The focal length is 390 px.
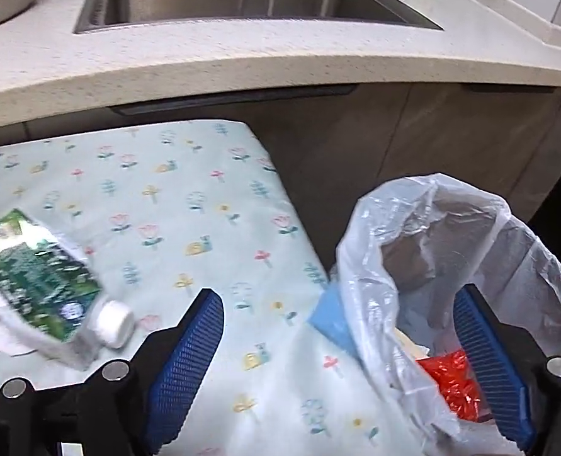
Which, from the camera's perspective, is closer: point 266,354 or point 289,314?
point 266,354

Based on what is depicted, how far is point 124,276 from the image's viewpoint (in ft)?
0.876

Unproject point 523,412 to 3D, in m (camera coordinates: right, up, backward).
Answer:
(0.049, -0.041, -0.063)

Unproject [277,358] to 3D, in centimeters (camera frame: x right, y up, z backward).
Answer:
(-0.4, -8.4, -24.2)

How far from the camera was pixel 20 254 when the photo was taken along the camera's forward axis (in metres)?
0.229

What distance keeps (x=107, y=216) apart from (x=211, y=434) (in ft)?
0.621

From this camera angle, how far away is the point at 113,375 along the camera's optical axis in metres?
0.080

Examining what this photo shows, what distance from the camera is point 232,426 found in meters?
0.209

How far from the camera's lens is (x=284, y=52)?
39.3 cm

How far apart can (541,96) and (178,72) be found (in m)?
0.714

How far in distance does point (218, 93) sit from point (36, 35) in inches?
10.47

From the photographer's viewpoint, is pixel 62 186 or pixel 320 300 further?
pixel 62 186

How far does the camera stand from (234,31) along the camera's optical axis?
41.6 cm

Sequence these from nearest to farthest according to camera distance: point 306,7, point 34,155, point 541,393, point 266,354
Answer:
1. point 541,393
2. point 266,354
3. point 34,155
4. point 306,7

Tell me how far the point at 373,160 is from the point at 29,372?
544mm

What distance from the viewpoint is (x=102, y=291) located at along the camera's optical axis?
0.212 metres

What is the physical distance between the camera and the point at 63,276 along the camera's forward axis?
0.226m

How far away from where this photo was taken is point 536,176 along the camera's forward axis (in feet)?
2.746

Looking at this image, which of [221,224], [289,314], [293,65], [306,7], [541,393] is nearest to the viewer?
[541,393]

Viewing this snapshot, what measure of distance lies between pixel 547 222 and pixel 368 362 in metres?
0.877

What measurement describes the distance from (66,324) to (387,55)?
0.440 m

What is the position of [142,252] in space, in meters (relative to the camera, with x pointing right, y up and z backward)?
(-0.105, -0.020, -0.283)

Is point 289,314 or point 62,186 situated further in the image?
point 62,186
